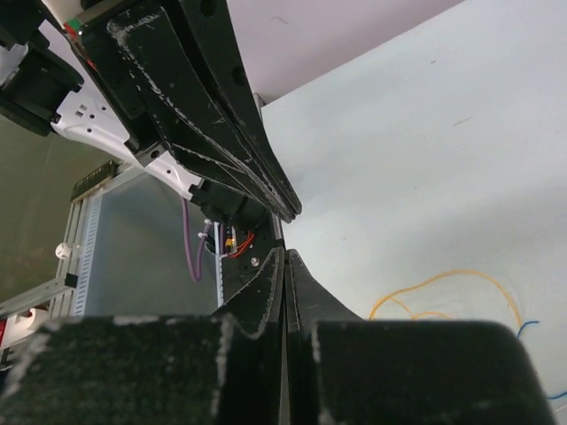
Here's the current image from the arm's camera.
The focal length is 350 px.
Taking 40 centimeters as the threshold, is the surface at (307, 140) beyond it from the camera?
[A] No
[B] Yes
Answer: B
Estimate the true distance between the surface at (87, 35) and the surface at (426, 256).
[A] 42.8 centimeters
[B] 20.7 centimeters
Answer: A
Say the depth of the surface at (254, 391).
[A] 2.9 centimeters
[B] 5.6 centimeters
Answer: B
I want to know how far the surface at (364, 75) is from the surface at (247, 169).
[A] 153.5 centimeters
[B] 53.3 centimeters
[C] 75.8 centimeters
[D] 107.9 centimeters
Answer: B
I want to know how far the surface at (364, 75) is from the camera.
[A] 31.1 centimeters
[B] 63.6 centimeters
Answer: B
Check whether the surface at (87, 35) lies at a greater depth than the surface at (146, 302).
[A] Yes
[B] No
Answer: B
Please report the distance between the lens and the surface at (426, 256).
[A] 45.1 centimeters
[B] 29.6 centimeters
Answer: A
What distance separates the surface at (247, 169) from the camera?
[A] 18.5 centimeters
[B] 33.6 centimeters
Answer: A
